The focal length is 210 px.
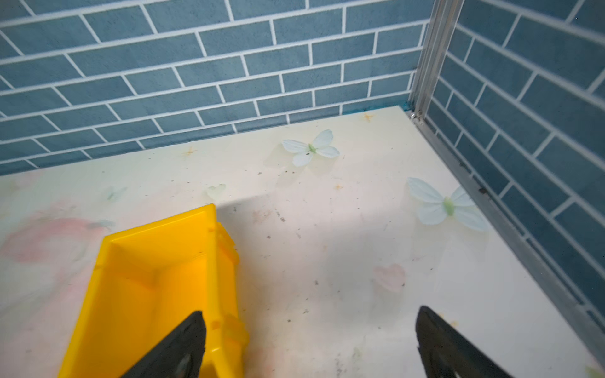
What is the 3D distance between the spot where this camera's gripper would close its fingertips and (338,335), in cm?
16.3

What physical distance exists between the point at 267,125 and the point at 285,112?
50 mm

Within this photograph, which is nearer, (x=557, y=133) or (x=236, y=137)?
(x=557, y=133)

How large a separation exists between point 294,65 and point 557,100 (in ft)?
1.241

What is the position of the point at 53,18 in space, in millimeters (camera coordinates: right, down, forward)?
(-372, -242, 316)

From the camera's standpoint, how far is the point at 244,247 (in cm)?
29.6

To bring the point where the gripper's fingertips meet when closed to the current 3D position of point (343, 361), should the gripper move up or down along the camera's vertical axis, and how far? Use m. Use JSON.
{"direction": "down", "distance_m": 0.106}

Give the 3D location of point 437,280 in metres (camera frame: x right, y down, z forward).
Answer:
(0.155, 0.096, 0.249)

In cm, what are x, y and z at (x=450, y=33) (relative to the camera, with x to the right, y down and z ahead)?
(25.7, -26.4, 37.6)

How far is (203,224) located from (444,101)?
1.558 ft

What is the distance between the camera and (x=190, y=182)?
15.26 inches

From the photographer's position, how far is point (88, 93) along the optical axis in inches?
15.52

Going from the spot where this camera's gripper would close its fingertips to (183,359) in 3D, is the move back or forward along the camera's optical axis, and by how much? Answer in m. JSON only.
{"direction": "back", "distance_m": 0.018}

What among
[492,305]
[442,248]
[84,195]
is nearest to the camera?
[492,305]

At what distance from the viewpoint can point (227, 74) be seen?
0.407 metres

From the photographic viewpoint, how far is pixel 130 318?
0.721ft

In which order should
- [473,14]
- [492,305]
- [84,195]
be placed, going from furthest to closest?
[84,195], [473,14], [492,305]

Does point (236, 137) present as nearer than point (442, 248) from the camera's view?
No

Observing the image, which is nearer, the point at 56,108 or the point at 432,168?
the point at 432,168

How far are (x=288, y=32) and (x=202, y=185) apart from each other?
293 millimetres

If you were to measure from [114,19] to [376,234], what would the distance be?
19.46 inches

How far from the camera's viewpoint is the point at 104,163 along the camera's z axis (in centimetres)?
44.3

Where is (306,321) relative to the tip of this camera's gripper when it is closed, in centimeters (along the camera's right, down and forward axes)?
(0.3, 8.3, 14.1)

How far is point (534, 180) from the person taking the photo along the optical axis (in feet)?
0.933

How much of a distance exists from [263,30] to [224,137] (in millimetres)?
204

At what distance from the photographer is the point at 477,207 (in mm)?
302

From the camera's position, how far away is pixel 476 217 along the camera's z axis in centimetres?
29.2
